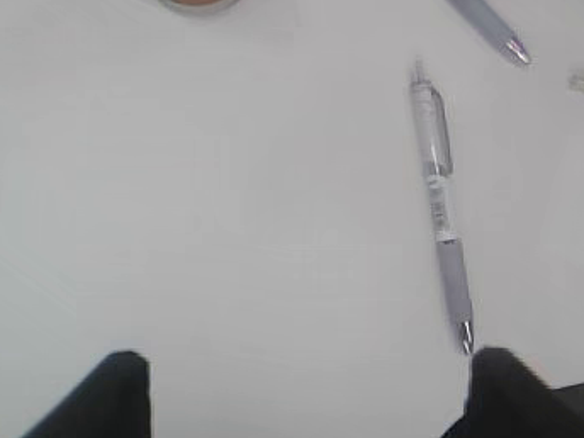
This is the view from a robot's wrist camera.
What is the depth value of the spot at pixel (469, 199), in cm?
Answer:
42.4 cm
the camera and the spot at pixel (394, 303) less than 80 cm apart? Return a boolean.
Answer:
true
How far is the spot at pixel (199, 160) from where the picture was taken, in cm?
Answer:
40.5 cm
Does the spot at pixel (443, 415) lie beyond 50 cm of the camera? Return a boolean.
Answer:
false
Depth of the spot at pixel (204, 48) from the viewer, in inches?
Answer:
16.4 in
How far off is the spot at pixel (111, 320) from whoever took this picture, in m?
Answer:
0.385 m
